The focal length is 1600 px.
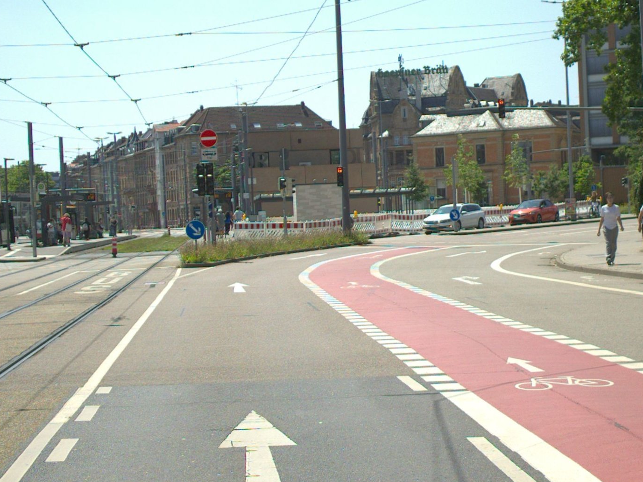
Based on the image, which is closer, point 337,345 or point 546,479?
point 546,479

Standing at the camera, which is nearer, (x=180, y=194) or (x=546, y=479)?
(x=546, y=479)

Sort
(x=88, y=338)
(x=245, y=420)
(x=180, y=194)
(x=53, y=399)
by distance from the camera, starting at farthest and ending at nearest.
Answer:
(x=180, y=194) > (x=88, y=338) > (x=53, y=399) > (x=245, y=420)

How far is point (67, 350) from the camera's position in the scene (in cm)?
1863

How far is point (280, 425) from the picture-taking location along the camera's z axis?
37.1 feet

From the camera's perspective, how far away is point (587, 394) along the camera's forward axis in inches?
496

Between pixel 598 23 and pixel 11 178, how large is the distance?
30429mm

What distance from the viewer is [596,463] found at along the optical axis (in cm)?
932

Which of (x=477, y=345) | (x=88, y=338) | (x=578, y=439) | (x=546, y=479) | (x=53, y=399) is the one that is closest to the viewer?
(x=546, y=479)

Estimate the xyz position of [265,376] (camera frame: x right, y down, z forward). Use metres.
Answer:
(-0.51, 1.24, 14.78)

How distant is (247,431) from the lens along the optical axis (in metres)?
11.0

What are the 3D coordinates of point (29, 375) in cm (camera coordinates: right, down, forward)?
(-286, 130, 1570)

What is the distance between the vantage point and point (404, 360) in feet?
52.7

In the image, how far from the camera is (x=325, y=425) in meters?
11.3

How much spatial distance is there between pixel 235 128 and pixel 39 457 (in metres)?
43.7

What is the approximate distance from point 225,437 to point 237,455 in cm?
79

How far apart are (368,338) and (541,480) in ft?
33.3

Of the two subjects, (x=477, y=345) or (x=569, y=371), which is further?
(x=477, y=345)

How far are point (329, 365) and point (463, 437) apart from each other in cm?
540

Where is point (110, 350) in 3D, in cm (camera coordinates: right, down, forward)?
(-242, 125, 1845)

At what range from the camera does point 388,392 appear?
1328 cm

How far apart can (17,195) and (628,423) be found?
224 feet

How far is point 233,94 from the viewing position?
5349 cm
